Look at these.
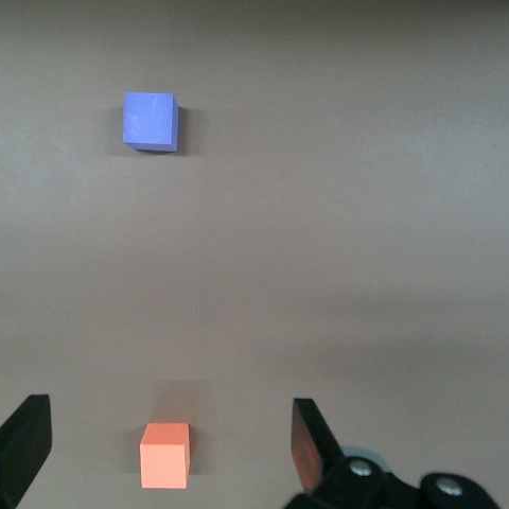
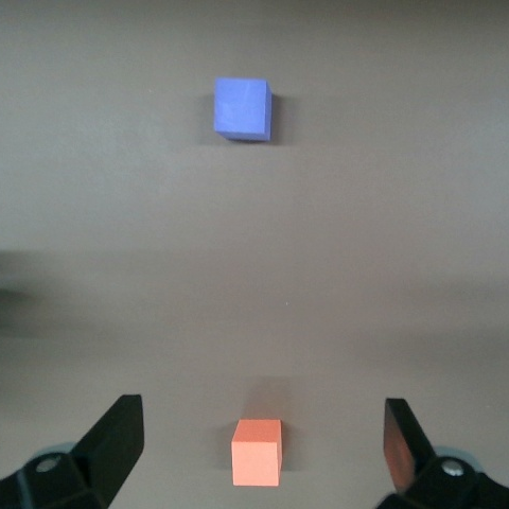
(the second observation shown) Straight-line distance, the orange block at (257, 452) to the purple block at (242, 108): 434 mm.
